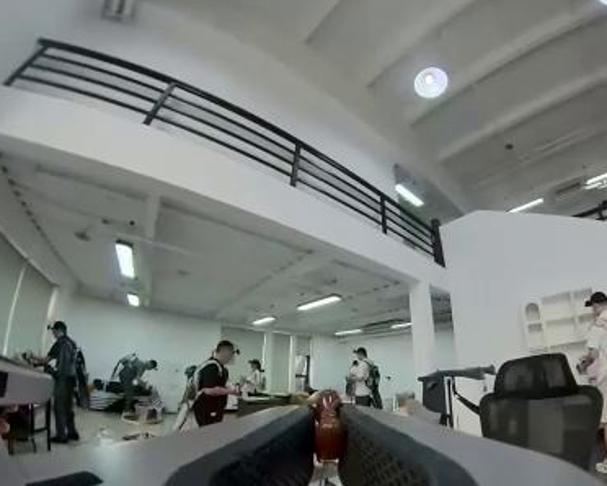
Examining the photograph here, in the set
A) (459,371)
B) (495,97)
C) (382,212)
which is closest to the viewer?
(459,371)

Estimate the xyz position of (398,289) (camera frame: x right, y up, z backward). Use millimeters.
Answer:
(1805, -856, -4383)

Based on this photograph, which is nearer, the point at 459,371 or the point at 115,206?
the point at 459,371

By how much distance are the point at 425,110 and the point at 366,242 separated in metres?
4.195

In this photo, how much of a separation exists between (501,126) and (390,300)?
5.083 meters

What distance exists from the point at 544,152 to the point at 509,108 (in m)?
1.953

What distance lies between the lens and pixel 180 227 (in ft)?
9.478

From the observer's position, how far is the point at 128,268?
3.133 meters

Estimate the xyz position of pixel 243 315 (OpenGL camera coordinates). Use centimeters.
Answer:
(-165.1, -194.4, -647.4)

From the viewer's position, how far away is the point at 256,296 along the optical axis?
501.3cm

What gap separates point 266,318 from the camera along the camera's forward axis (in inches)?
251.43

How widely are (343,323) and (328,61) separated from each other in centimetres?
651.2

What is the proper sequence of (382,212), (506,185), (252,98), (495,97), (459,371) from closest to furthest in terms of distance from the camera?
(459,371), (252,98), (382,212), (495,97), (506,185)

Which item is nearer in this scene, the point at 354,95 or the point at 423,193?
the point at 354,95

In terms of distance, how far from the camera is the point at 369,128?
4224 mm

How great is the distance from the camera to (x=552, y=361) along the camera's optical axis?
62.6 cm

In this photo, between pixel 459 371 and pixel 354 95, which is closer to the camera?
pixel 459 371

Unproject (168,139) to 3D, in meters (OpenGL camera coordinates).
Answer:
(-1.118, 0.880, -1.924)

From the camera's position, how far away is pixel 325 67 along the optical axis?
13.529 feet

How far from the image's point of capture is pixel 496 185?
6.310 meters

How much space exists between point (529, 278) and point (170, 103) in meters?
5.035

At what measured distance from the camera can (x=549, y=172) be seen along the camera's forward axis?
5298mm

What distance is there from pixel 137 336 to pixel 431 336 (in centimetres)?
694.4
